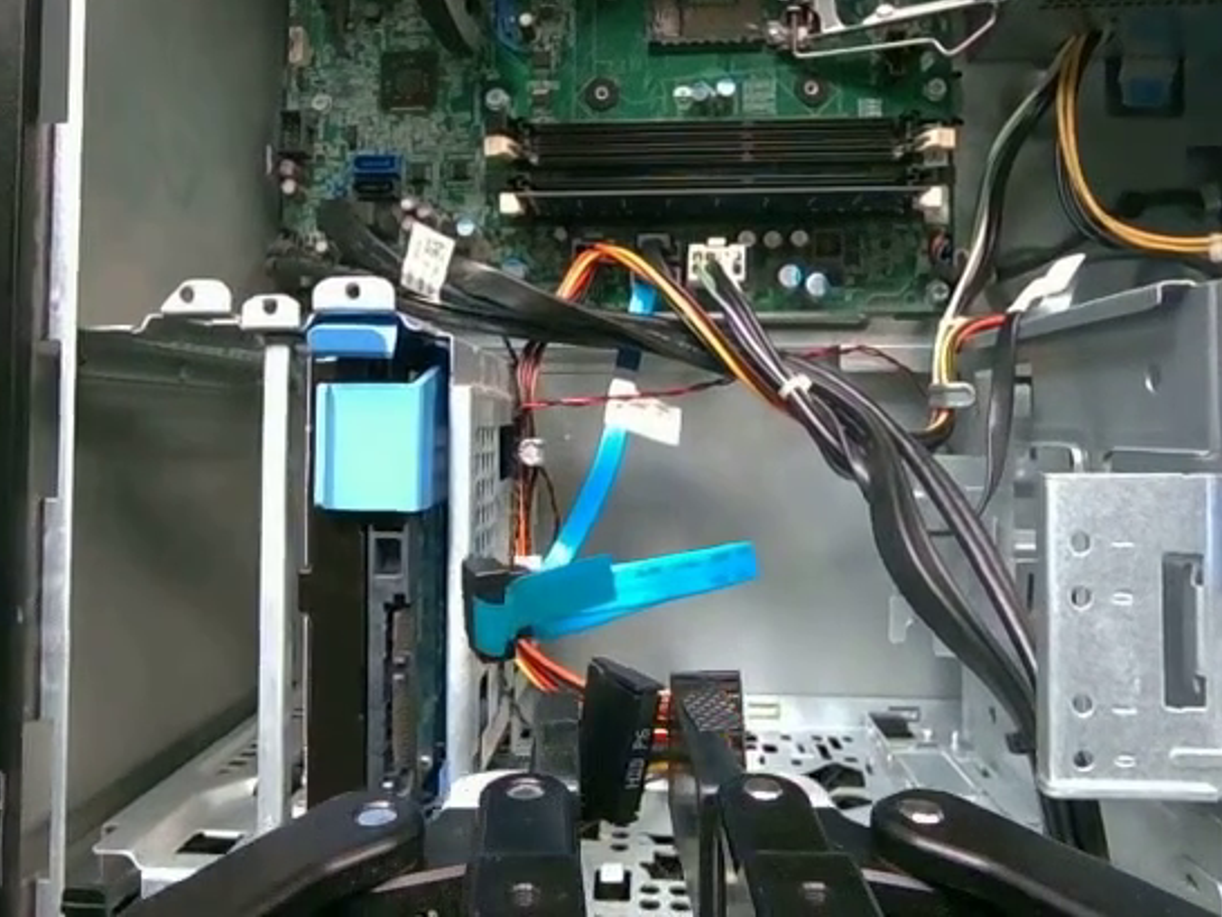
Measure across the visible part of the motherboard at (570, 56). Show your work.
Physical size ≈ 24.2 cm
Edge pixels: (291, 37), (957, 84)
Apparent size = √((957 - 291)² + (84 - 37)²) = 668 px
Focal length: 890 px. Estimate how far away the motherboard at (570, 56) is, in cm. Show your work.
Depth = focal length · physical size / apparent size = 890 · 24.2 / 668 = 32.2 cm
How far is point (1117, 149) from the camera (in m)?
0.316
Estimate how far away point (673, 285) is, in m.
0.269
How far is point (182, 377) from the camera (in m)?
0.268
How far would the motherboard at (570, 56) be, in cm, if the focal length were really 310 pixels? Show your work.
Depth = focal length · physical size / apparent size = 310 · 24.2 / 668 = 11.2 cm
